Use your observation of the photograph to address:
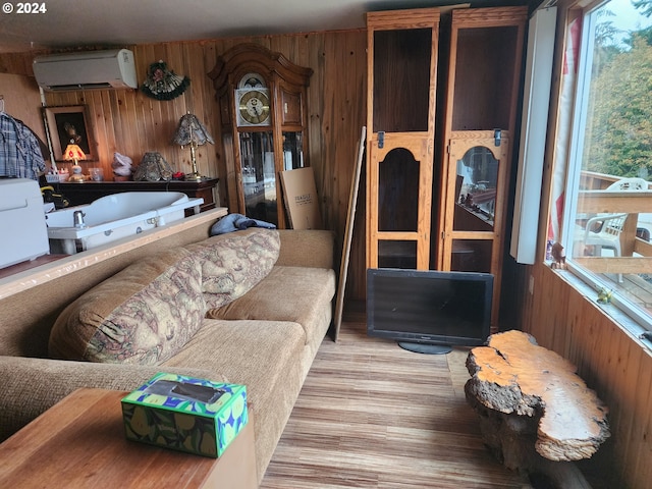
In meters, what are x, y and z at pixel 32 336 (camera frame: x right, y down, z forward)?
(-1.04, 0.32, 1.41)

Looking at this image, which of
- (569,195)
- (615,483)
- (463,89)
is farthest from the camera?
(463,89)

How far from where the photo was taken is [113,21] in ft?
8.88

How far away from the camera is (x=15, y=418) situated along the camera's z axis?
1049 millimetres

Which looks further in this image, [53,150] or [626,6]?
[53,150]

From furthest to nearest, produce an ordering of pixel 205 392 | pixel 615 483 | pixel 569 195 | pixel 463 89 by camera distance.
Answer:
pixel 463 89 → pixel 569 195 → pixel 615 483 → pixel 205 392

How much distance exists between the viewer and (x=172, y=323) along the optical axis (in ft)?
5.25

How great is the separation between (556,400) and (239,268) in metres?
1.64

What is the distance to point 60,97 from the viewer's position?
11.6 feet

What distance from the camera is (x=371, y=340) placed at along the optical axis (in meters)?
2.71

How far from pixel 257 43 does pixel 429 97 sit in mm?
1467

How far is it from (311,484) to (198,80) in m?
3.03

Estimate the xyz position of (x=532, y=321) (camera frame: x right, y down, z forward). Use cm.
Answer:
(124, 46, 240)

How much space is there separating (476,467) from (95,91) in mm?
3880

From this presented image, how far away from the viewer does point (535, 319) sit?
2.35 meters

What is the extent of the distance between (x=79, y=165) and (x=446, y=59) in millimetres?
3224

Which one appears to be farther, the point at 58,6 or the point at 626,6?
the point at 58,6

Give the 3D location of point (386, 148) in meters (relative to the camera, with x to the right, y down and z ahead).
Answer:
(0.39, -0.62, 2.60)

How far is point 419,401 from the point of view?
2.04 m

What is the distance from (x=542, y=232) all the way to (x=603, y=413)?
1117 mm

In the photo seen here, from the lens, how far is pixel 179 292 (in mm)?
1729

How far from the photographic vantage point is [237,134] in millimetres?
3135

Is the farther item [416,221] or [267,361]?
[416,221]
